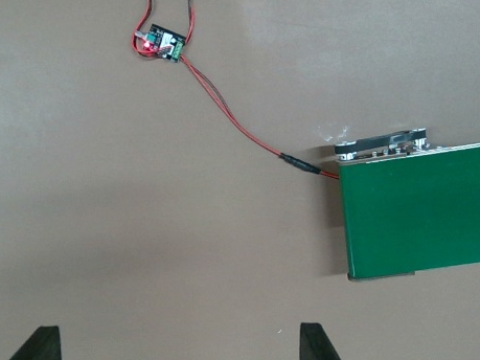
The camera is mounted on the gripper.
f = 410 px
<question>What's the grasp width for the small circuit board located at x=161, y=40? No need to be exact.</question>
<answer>I'd put it at 3 cm.</answer>
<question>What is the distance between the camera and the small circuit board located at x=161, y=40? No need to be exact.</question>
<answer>It's about 53 cm away.</answer>
